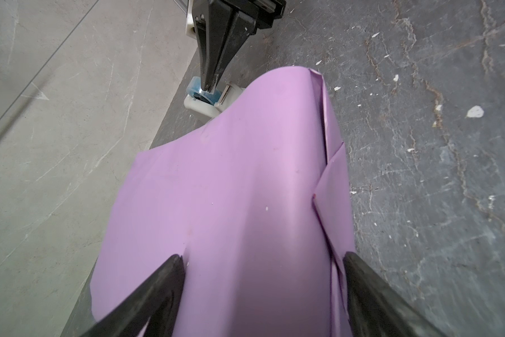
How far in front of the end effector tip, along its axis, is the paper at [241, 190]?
0.017m.

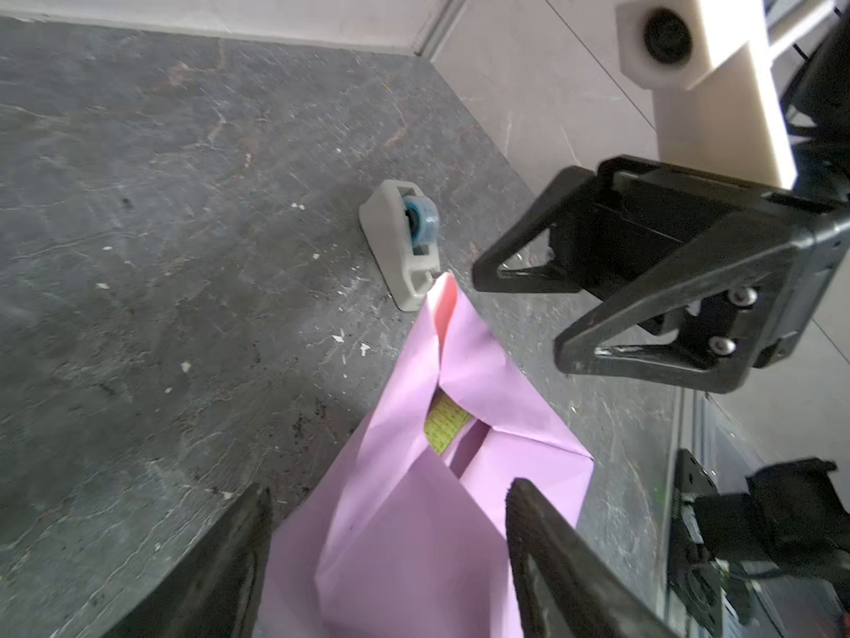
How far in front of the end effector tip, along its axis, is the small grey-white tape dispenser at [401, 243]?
0.260m.

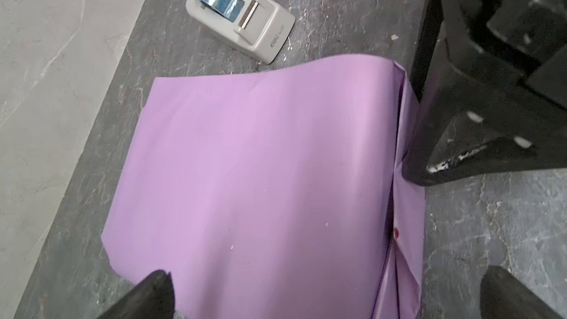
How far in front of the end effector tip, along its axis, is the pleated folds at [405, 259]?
0.038m.

